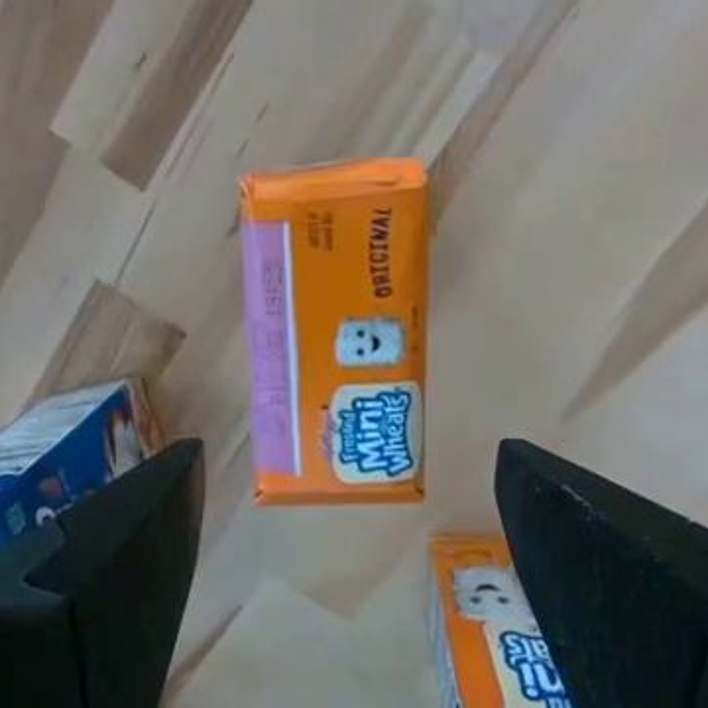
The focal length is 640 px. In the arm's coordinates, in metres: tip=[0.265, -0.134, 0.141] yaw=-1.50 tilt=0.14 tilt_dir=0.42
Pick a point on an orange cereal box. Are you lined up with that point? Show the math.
Orange cereal box: at (337, 329)
Spot straight below the gripper: (355, 422)
Offset right in the image ≈ -0.004 m
Offset up in the image ≈ 0.019 m
Image right, in the arm's axes = (cos(yaw), sin(yaw)) = (cos(-1.50), sin(-1.50)) = (0.071, -0.997)
Image up, in the arm's axes = (-sin(yaw), cos(yaw)) = (0.997, 0.071)
Move = offset right × image right + offset up × image up = -0.004 × (0.071, -0.997) + 0.019 × (0.997, 0.071) = (0.019, 0.005) m
Goal = tip + move = (0.265, -0.134) + (0.019, 0.005) = (0.284, -0.129) m
Distance to move = √(0.019² + 0.005²) = 0.01965 m
Lined up (within 0.02 m)? 0.01965 < 0.02, so yes
